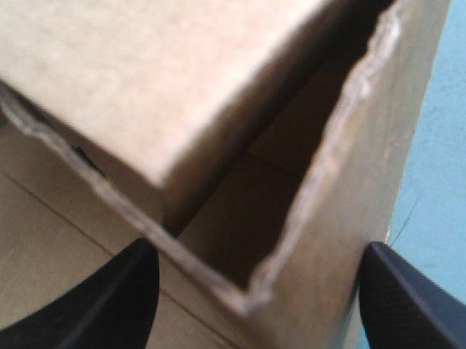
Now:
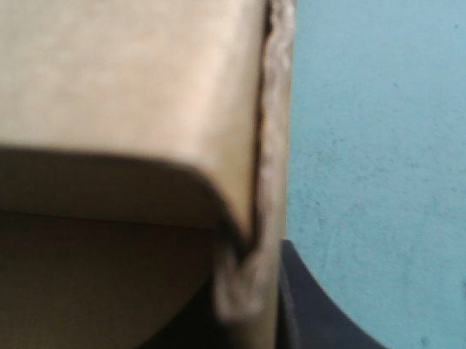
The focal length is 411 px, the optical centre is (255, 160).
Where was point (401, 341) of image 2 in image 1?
[455, 215]
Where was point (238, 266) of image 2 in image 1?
on the gripper
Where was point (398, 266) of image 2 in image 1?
[465, 160]
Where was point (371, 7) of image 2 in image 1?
out of view
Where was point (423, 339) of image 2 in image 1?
out of view
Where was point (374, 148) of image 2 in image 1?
[463, 62]
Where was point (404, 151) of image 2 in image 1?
out of view
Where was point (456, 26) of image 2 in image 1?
out of view
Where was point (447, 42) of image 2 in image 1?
out of view
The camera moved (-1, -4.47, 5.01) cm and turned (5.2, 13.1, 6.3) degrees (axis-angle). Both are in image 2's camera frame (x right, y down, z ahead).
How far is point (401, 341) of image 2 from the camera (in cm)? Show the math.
Same point in image 1: (455, 215)
Lens distortion: small
Without the rotation = (455, 215) rotated by (-5.2, -13.1, -6.3) degrees = (357, 232)
Parallax in y = 232 - 341 = -109 px
Pixels from centre = 232 - 160 = 72 px
Depth = (focal length * move down - pixels from centre * move ahead) / parallax = (411 * (-4.47) - 72 * 5.01) / (-109) = (-1837.17 - 360.72) / (-109) = -2197.89 / (-109) = 20.2 cm
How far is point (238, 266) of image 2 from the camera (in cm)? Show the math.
Same point in image 1: it moves with the camera, so can't triangulate
Depth ~ 9.9 cm
